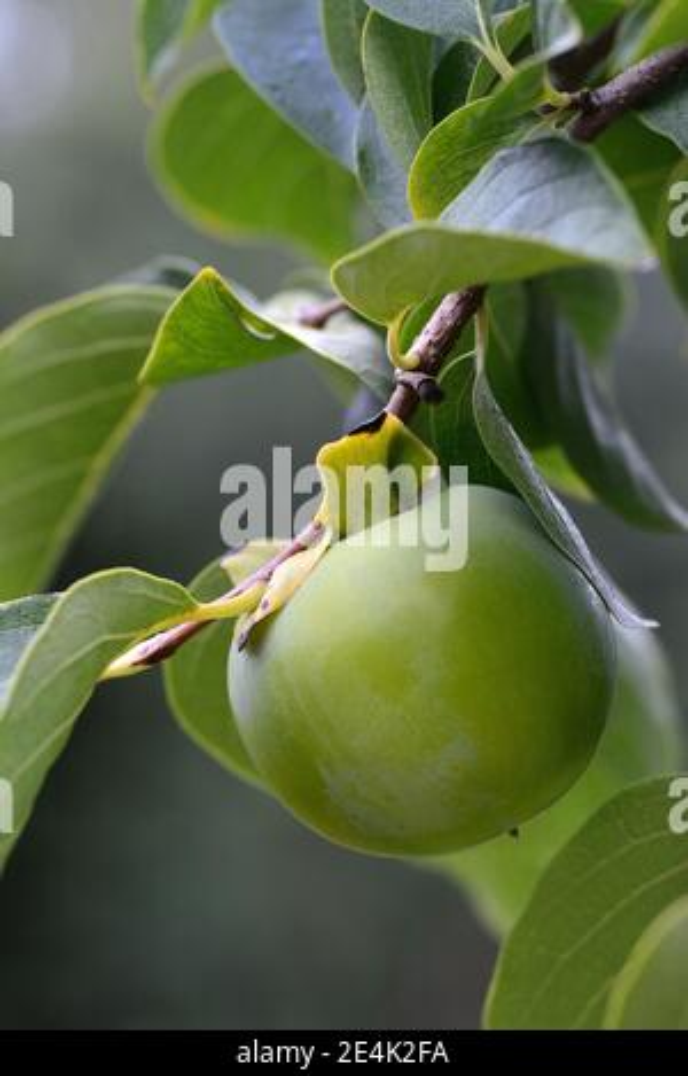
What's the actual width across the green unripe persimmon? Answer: 58 millimeters.
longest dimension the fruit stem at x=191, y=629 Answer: 42 millimeters.
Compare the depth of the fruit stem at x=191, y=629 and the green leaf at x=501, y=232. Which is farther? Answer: The fruit stem.
